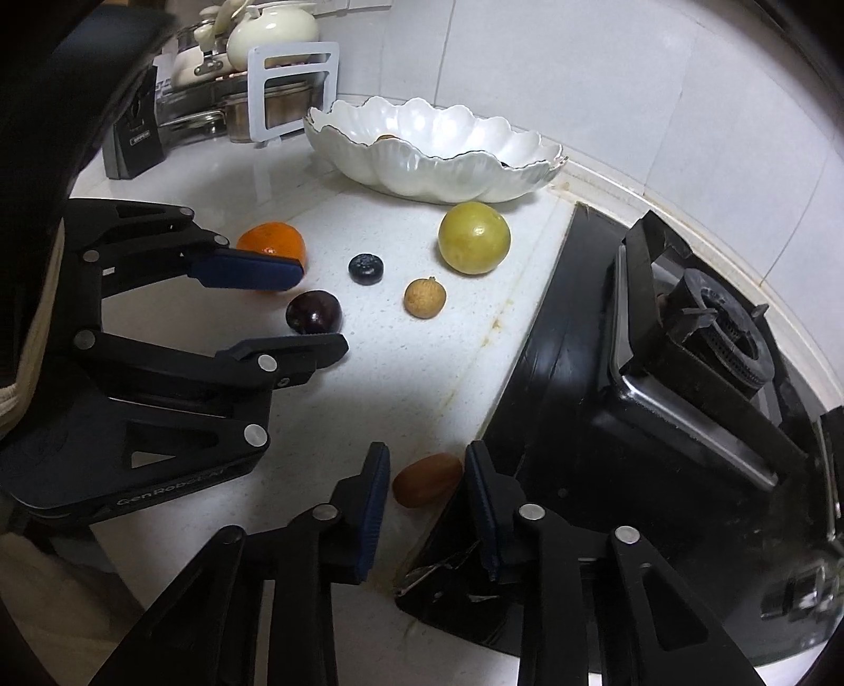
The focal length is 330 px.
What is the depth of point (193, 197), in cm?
25.6
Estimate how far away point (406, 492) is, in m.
0.115
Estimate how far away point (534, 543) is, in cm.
6.8
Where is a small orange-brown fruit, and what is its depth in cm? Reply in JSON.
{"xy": [427, 480], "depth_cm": 11.7}
